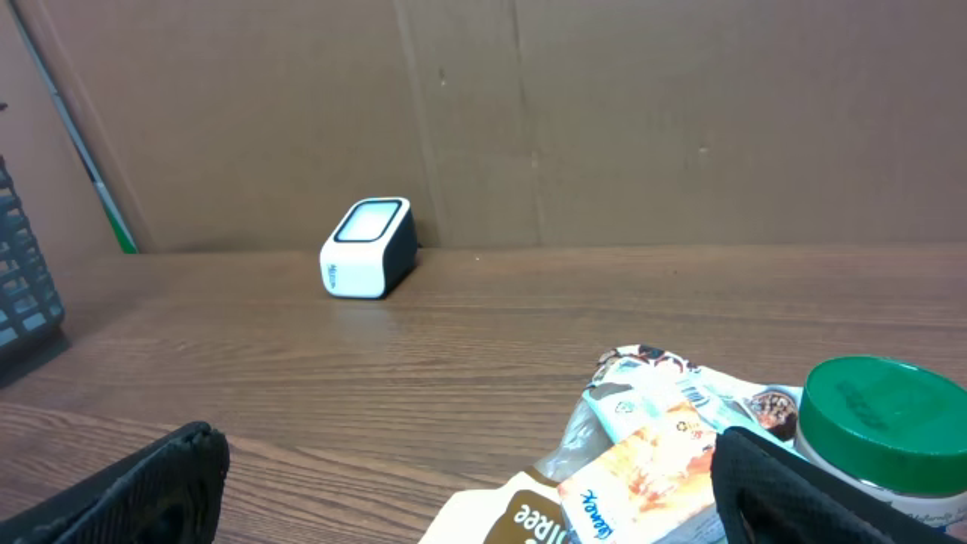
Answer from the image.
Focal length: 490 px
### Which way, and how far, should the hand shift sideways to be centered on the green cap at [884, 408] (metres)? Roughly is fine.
0.18 to the right

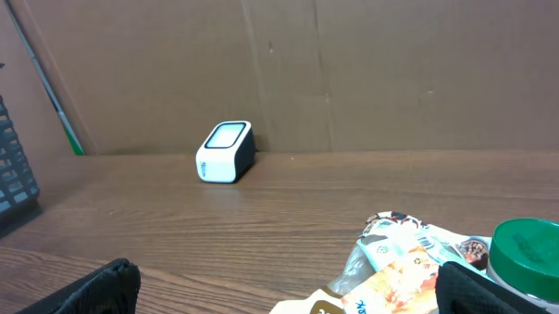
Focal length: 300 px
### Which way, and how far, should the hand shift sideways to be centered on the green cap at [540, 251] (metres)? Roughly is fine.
0.18 to the right

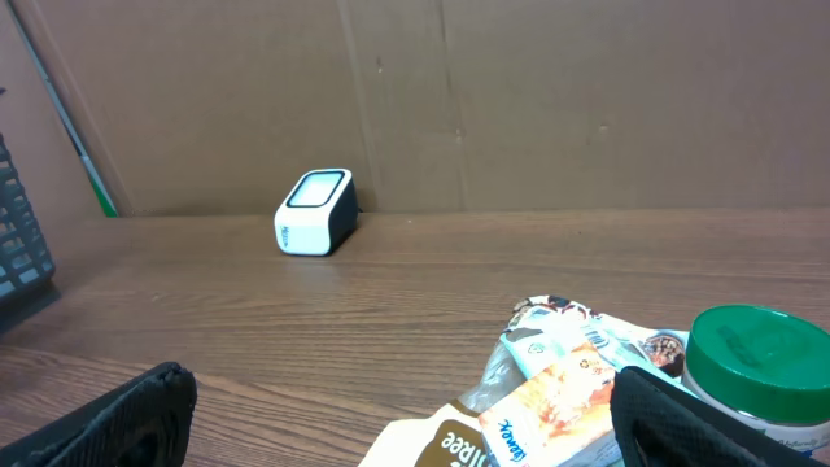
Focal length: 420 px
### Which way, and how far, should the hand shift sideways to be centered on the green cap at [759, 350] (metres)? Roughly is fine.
0.18 to the right

